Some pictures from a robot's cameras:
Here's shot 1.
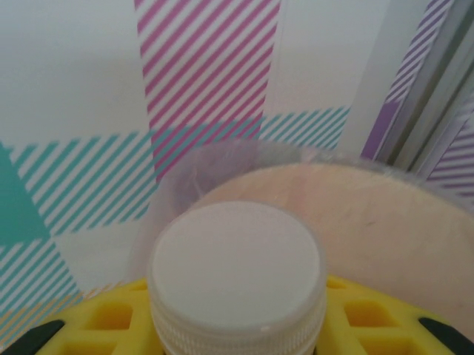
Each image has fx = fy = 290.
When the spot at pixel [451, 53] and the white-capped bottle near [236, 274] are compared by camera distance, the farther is the spot at pixel [451, 53].
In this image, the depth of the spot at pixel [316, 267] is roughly 6 centimeters.
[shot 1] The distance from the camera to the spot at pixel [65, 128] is 18 centimeters.
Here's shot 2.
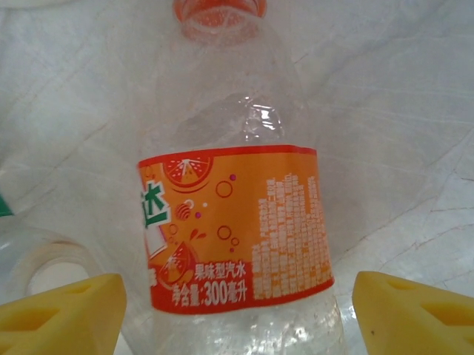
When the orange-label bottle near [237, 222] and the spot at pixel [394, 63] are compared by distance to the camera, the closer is the orange-label bottle near [237, 222].
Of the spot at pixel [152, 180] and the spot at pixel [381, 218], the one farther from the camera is the spot at pixel [381, 218].
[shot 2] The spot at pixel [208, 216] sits 7 centimeters from the camera.
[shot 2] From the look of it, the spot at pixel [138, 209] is 13 centimeters from the camera.
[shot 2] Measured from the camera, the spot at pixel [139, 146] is 13 centimeters away.
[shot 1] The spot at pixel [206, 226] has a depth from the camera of 7 centimeters.
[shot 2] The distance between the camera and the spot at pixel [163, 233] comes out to 8 centimeters.
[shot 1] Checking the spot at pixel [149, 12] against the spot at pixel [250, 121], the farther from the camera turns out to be the spot at pixel [250, 121].
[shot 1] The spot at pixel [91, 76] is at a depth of 17 centimeters.
